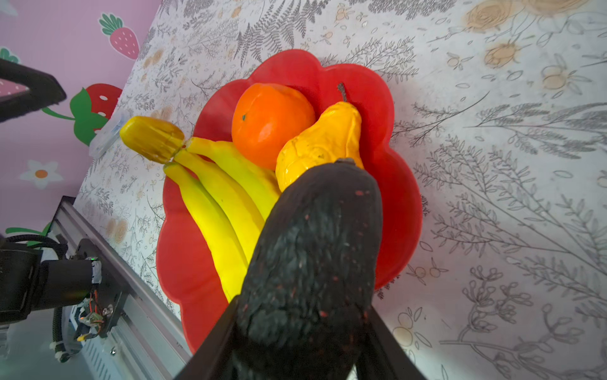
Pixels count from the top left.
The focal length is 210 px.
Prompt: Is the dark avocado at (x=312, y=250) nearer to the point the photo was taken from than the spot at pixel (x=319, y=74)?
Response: Yes.

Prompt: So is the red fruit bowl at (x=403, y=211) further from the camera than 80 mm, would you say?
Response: Yes.

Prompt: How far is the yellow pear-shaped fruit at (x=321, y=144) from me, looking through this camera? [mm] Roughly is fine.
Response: 141 mm.

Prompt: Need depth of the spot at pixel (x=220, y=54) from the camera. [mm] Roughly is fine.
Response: 355 mm.

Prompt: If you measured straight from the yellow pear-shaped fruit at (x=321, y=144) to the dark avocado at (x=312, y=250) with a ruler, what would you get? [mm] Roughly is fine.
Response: 85 mm.

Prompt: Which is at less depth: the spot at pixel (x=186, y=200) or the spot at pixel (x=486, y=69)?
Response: The spot at pixel (x=486, y=69).

